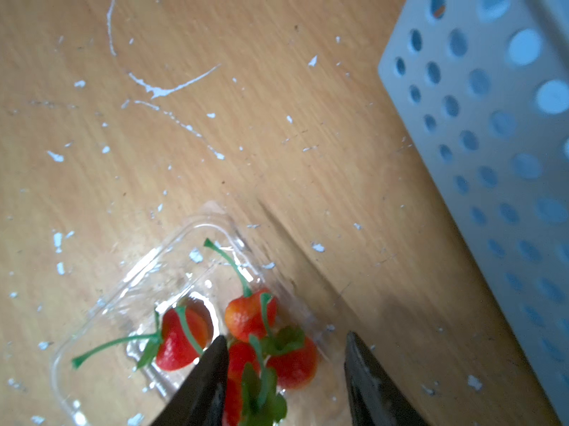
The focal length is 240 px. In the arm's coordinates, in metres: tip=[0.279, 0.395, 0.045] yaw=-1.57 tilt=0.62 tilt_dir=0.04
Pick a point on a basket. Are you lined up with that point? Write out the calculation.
Basket: at (506, 148)
Spot straight below the gripper: (279, 323)
Error right in the picture ≈ 0.076 m
Error up in the picture ≈ 0.069 m
Picture right, in the arm's axes = (cos(yaw), sin(yaw)) = (cos(-1.57), sin(-1.57)) = (0.001, -1.000)
Picture up, in the arm's axes = (-sin(yaw), cos(yaw)) = (1.000, 0.001)
Move = error right × picture right + error up × picture up = 0.076 × (0.001, -1.000) + 0.069 × (1.000, 0.001) = (0.069, -0.076) m
New position = tip + move = (0.279, 0.395) + (0.069, -0.076) = (0.348, 0.319) m
Distance to move = √(0.069² + (-0.076)²) = 0.103 m
Lined up (within 0.02 m)? 0.103 ≥ 0.02, so no
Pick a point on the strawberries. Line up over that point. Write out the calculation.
Strawberries: at (245, 316)
Spot straight below the gripper: (279, 323)
Error right in the picture ≈ -0.017 m
Error up in the picture ≈ 0.005 m
Picture right, in the arm's axes = (cos(yaw), sin(yaw)) = (cos(-1.57), sin(-1.57)) = (0.001, -1.000)
Picture up, in the arm's axes = (-sin(yaw), cos(yaw)) = (1.000, 0.001)
Move = error right × picture right + error up × picture up = -0.017 × (0.001, -1.000) + 0.005 × (1.000, 0.001) = (0.005, 0.017) m
New position = tip + move = (0.279, 0.395) + (0.005, 0.017) = (0.284, 0.412) m
Distance to move = √(0.005² + 0.017²) = 0.018 m
Lined up before moving (within 0.02 m)? 0.018 < 0.02, so yes
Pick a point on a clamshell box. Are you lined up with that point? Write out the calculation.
Clamshell box: at (142, 295)
Spot straight below the gripper: (279, 323)
Error right in the picture ≈ -0.079 m
Error up in the picture ≈ 0.011 m
Picture right, in the arm's axes = (cos(yaw), sin(yaw)) = (cos(-1.57), sin(-1.57)) = (0.001, -1.000)
Picture up, in the arm's axes = (-sin(yaw), cos(yaw)) = (1.000, 0.001)
Move = error right × picture right + error up × picture up = -0.079 × (0.001, -1.000) + 0.011 × (1.000, 0.001) = (0.011, 0.079) m
New position = tip + move = (0.279, 0.395) + (0.011, 0.079) = (0.290, 0.474) m
Distance to move = √(0.011² + 0.079²) = 0.080 m
Lined up (within 0.02 m)? 0.080 ≥ 0.02, so no
